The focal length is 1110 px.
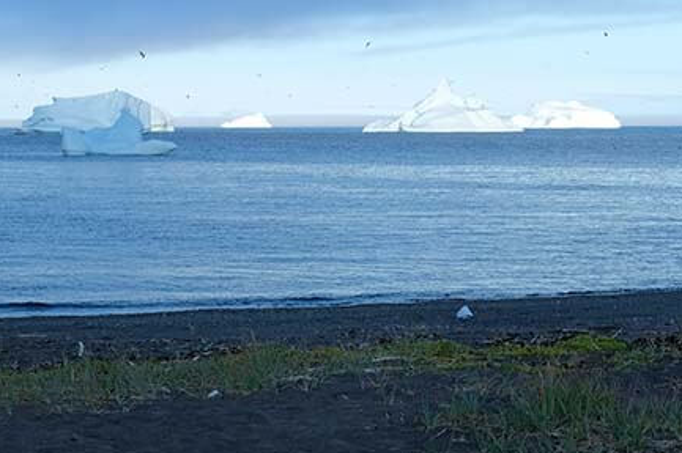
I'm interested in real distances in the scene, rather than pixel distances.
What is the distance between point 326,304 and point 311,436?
1652 centimetres

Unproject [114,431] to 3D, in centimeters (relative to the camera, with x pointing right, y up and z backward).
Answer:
(-155, -141, -780)

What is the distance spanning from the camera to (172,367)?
1119cm

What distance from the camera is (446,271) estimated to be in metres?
28.9

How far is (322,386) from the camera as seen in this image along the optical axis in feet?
30.9

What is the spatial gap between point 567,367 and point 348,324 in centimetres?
937

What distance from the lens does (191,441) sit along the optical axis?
7.39 m

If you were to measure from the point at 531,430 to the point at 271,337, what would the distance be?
440 inches

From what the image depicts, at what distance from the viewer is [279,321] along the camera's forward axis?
20.3 metres

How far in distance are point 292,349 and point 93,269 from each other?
18402 millimetres

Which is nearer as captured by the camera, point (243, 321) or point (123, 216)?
point (243, 321)

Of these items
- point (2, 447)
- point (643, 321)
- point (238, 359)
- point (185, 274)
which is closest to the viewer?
point (2, 447)

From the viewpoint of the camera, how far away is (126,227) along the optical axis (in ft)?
135

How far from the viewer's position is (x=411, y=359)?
11030 mm

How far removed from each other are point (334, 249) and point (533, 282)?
8504 millimetres

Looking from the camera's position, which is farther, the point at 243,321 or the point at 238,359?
the point at 243,321

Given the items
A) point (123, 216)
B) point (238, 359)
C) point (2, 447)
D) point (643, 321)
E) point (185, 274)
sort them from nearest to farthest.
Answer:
1. point (2, 447)
2. point (238, 359)
3. point (643, 321)
4. point (185, 274)
5. point (123, 216)

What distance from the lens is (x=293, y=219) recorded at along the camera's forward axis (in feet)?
143

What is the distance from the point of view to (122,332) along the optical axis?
1937cm

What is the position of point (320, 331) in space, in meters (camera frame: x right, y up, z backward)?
(-0.33, -1.71, -18.31)

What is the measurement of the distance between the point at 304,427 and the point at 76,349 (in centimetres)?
953

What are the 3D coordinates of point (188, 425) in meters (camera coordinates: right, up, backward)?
(-1.07, -1.40, -7.95)
